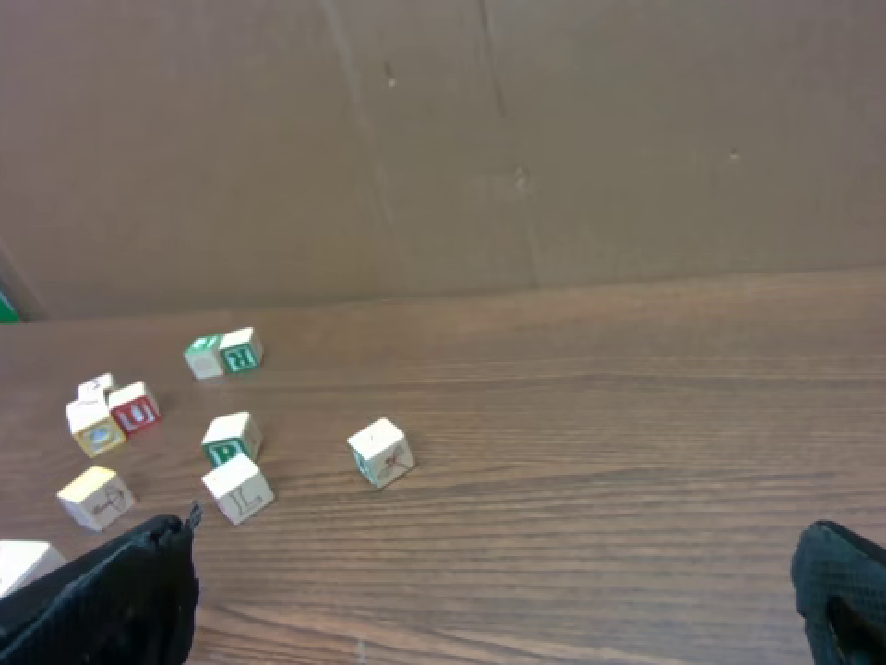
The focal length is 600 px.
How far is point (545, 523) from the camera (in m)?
0.35
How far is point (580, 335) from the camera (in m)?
0.52
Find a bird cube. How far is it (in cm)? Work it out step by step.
Pixel: (95, 497)
Endpoints: (78, 477), (114, 519)
Size in the image = √((114 − 78)² + (519 − 477)²) = 55 px
True size ≈ 3.9 cm
Distance = focal length × true size ÷ size in the image = 600 × 3.9 ÷ 55 = 42.5 cm
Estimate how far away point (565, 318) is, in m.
0.55
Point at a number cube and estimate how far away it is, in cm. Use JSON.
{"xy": [233, 433], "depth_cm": 44.2}
